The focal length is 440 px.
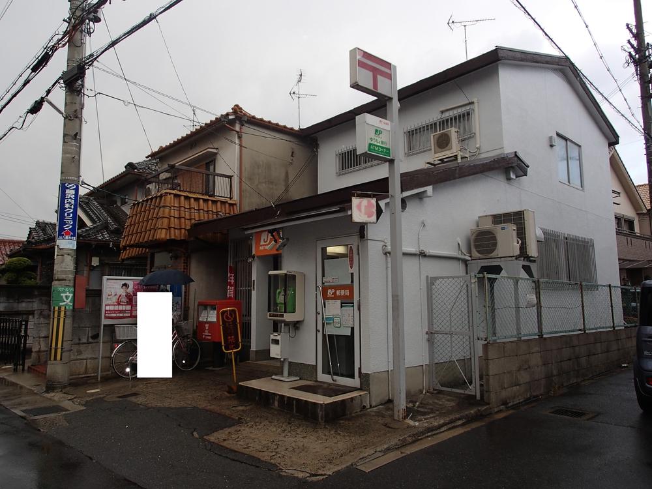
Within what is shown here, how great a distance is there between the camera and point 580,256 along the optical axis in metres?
12.7

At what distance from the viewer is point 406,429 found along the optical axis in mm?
5613

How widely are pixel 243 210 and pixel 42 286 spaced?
649cm

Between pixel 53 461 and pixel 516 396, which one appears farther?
pixel 516 396

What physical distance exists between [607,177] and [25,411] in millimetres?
17389

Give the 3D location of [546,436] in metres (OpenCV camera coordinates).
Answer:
(2.87, 2.51, 5.79)

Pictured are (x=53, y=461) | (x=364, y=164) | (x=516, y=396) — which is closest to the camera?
(x=53, y=461)

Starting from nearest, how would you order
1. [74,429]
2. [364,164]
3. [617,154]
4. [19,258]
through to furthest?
[74,429], [364,164], [19,258], [617,154]

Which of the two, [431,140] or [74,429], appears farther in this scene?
[431,140]

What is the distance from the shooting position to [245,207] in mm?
12766

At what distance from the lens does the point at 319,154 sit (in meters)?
14.6

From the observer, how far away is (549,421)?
6465mm

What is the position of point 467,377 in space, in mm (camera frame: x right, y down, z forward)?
(2635, 2465, 8227)

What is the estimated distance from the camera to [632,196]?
76.5ft

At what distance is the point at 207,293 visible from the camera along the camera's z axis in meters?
11.9

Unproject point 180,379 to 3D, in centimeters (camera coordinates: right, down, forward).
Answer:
(-301, 279, 913)

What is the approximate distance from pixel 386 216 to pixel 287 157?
307 inches

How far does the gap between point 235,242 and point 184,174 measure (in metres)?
4.97

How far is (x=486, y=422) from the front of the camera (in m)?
6.35

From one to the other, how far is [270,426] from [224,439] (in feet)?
2.16

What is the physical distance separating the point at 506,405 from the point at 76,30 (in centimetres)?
1075

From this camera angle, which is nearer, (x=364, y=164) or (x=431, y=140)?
(x=431, y=140)

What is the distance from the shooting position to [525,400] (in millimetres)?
7598
